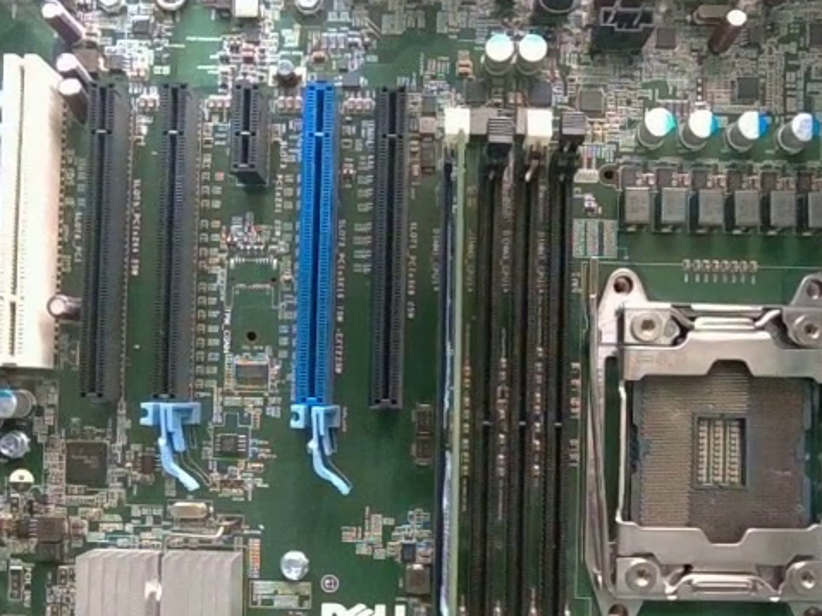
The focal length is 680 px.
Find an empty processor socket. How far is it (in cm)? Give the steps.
Location: (728, 449)
Opposite edges: (720, 600), (728, 311)
Span in pixels = sqrt((728 - 720)^2 + (600 - 311)^2) = 289 px
True span: about 8.2 cm
Distance = focal length * true span / span in pixels = 680 * 8.2 / 289 = 19.3 cm
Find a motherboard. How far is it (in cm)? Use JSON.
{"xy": [257, 541], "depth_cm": 19.5}
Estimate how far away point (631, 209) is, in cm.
19.2
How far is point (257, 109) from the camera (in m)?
0.189
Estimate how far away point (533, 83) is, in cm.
19.8
